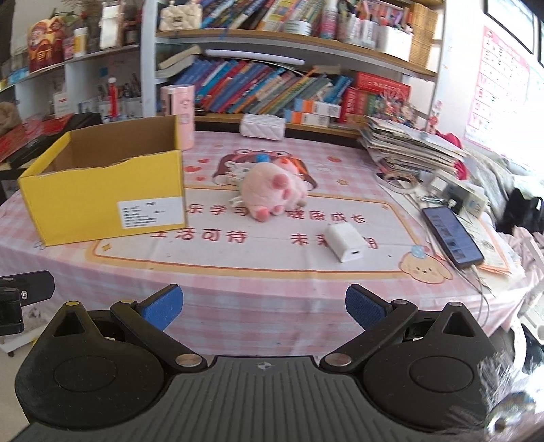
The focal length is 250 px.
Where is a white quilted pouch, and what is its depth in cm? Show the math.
Position in the image: (261, 126)
Edge pixels: (240, 123), (285, 129)
Apparent span = sqrt((285 - 240)^2 + (129 - 123)^2) = 45 px
True span: about 12.6 cm
Distance = focal length * true span / apparent span = 250 * 12.6 / 45 = 70.0 cm
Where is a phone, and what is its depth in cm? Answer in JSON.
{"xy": [452, 234], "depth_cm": 37.6}
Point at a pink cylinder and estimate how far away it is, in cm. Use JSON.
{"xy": [186, 119], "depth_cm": 55.6}
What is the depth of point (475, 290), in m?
0.291
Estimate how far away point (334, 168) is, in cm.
58.7
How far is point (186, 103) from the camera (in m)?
0.533
